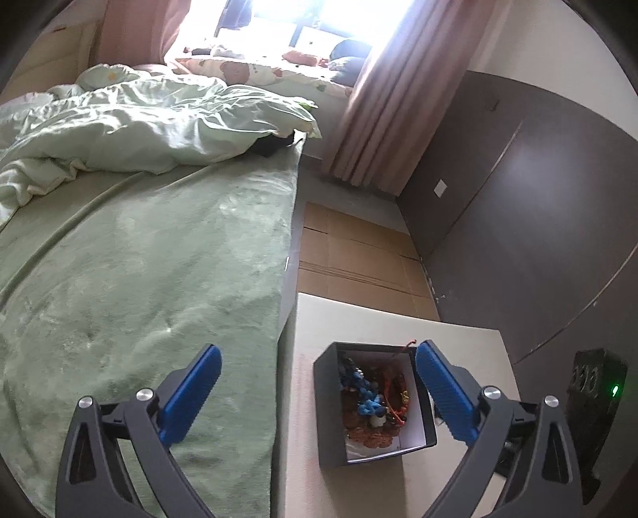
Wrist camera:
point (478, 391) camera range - 6.8 cm
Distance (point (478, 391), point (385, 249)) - 128.0 cm
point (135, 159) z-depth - 35.5 cm
